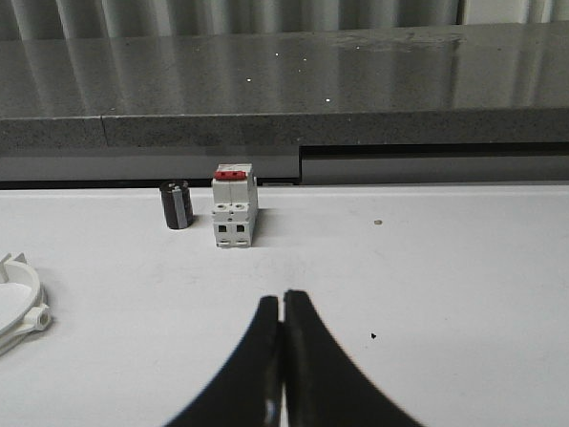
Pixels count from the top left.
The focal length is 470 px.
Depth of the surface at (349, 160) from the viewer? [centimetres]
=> about 57.2 centimetres
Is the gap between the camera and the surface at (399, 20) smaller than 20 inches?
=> no
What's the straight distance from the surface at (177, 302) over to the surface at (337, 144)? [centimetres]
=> about 25.4 centimetres
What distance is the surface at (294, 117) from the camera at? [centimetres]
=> about 52.3 centimetres
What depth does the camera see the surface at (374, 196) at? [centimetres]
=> about 54.9 centimetres
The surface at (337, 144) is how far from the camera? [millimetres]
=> about 535 millimetres
